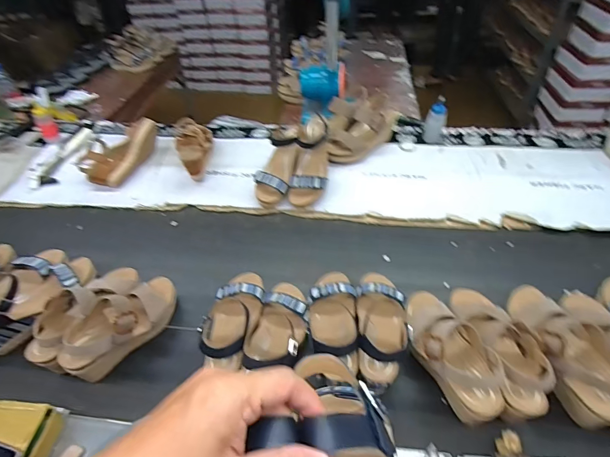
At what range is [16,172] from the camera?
3.822 feet

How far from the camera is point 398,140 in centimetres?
116.4

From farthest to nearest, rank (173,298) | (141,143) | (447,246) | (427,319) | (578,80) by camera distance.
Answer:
(578,80) → (141,143) → (447,246) → (173,298) → (427,319)

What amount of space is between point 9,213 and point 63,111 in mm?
596

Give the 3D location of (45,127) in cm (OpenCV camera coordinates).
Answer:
(-84.3, -33.0, 119.4)

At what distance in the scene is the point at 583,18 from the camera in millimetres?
2094

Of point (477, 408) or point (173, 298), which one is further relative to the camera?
point (173, 298)

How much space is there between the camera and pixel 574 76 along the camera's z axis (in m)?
2.150

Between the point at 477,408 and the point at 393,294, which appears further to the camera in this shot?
the point at 393,294

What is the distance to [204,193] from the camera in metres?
1.041

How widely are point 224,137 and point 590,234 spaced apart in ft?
3.406

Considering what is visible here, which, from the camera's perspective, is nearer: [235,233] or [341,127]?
[235,233]

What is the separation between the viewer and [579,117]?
2.187 meters

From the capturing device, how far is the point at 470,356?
0.610 metres

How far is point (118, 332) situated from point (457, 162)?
95.3 centimetres

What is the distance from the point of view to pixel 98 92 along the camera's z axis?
1657 mm

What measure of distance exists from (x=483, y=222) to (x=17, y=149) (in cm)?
142.6

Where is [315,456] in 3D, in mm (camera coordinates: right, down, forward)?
(6, 128, 214)

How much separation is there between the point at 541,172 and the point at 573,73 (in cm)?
158.5

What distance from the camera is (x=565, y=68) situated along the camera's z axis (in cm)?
218.9

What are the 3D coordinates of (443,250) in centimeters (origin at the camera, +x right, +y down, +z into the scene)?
(31.6, 5.0, 87.2)

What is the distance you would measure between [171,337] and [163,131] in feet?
2.413

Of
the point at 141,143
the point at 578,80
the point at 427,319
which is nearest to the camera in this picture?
the point at 427,319
